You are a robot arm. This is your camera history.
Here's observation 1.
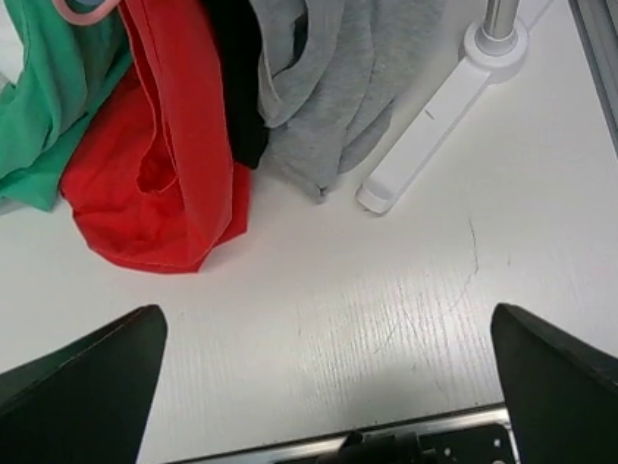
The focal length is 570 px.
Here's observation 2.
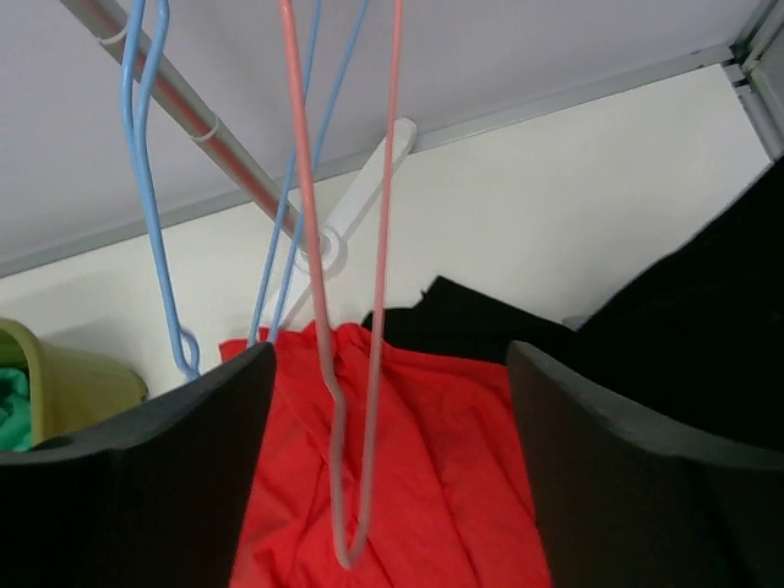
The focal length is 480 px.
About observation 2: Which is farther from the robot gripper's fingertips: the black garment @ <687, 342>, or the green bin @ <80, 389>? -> green bin
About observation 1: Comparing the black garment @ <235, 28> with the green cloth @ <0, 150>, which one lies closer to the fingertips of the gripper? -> black garment
